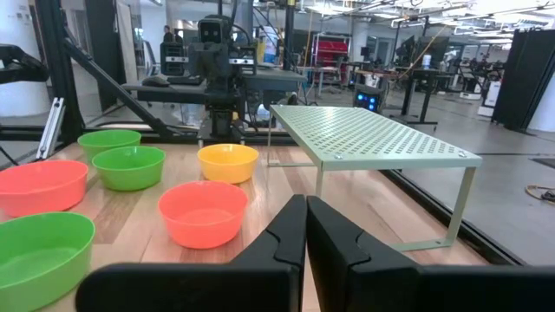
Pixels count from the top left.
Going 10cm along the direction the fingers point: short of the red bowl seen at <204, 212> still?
Yes.

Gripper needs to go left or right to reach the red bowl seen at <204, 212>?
left

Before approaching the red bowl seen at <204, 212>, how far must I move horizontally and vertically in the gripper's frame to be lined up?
12.6cm to the left; 17.4cm down.

